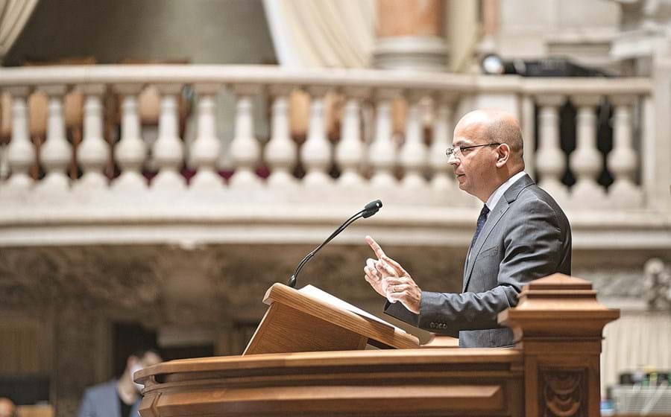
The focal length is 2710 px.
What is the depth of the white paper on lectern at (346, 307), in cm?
703.5
